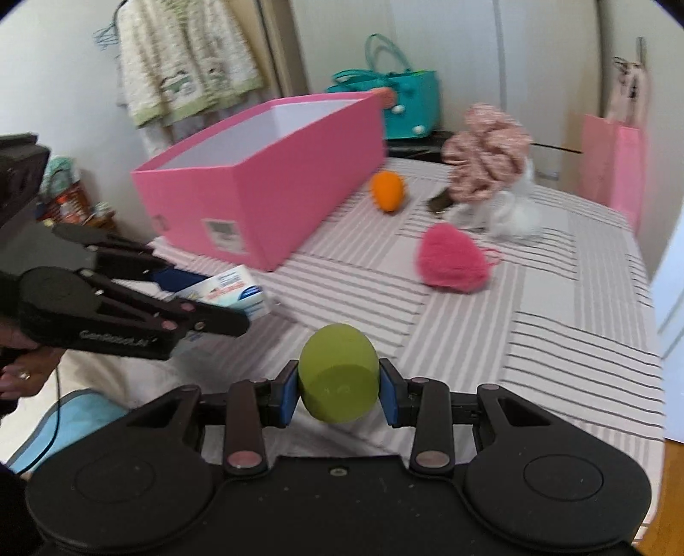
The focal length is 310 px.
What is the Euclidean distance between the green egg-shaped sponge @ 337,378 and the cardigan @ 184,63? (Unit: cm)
127.5 centimetres
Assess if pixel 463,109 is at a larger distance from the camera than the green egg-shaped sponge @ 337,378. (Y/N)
Y
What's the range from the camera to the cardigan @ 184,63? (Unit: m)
0.839 metres
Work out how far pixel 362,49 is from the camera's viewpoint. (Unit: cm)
84.8 centimetres
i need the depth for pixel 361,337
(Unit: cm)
13.6 centimetres
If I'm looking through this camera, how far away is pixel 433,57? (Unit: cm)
78.6 centimetres
